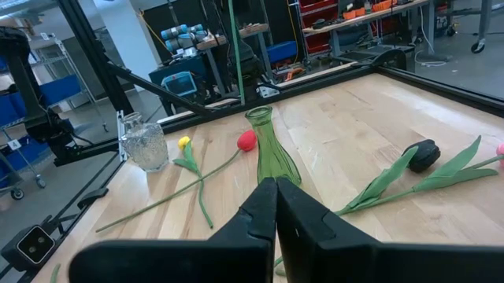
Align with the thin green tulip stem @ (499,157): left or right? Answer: Right.
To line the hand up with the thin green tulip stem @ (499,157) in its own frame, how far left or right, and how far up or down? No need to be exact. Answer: 284 mm to the right, then 67 mm down.
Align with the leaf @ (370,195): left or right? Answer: Right.
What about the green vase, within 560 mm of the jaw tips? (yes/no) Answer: Yes.
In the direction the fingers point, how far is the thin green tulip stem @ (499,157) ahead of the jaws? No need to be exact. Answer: ~180 mm.
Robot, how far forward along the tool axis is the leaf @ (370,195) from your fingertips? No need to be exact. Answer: ~166 mm.
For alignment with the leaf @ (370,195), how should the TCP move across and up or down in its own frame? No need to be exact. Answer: 129 mm to the right, then 110 mm down.
